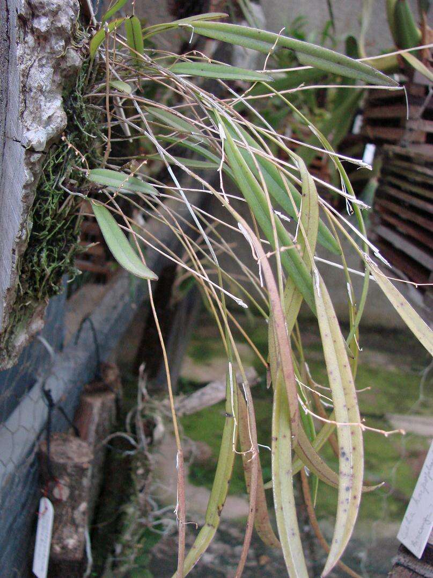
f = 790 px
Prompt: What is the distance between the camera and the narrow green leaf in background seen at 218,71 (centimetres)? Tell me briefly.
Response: Approximately 49.4 cm.

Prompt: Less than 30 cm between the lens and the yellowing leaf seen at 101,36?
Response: no

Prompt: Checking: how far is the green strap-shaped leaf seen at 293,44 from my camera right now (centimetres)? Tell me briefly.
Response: Looks like 48.9 cm.

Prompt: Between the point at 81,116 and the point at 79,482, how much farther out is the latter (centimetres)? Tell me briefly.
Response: The point at 79,482 is farther by 12.2 cm.

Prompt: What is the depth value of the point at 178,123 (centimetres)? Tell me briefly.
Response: 50.0 cm or so.

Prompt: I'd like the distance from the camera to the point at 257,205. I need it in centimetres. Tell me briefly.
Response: About 44.0 cm from the camera.

